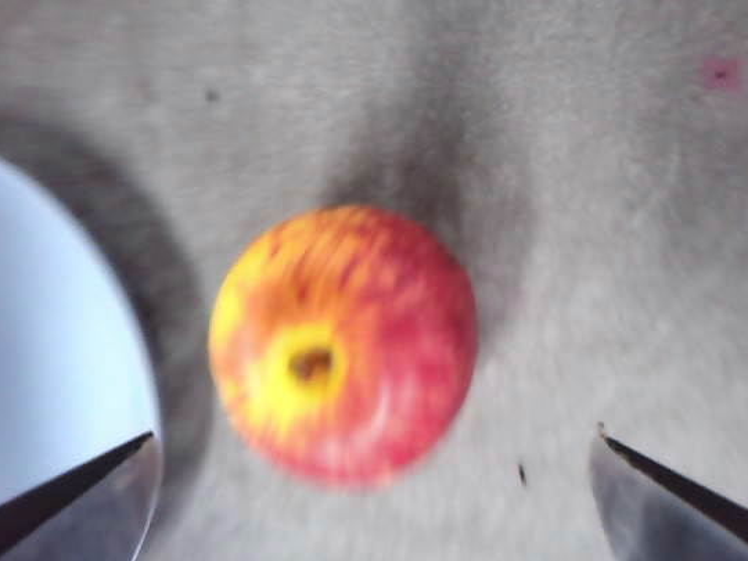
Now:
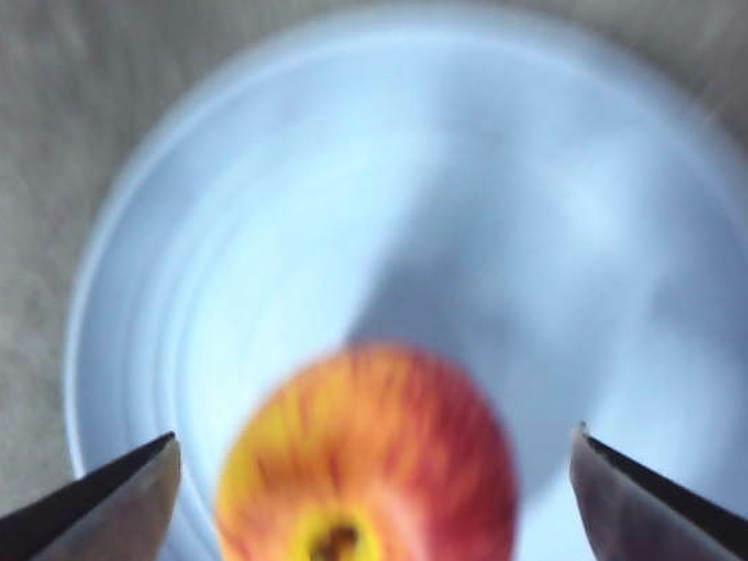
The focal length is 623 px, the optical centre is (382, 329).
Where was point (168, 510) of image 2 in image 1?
on the gripper
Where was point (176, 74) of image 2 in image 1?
out of view
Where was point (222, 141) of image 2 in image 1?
out of view
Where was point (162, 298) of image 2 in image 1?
out of view
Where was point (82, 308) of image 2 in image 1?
out of view
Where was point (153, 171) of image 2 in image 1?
out of view
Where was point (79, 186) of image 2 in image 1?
out of view
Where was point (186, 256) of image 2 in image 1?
out of view
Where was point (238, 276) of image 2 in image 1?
out of view
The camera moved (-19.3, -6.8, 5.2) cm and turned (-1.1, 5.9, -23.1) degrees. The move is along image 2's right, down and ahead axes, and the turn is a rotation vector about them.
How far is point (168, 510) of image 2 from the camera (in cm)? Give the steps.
Same point in image 1: it moves with the camera, so can't triangulate
Depth by eye ≈ 12.1 cm
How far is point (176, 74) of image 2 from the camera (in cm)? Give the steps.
Same point in image 1: out of view, so can't triangulate
Depth by eye ≈ 19.3 cm
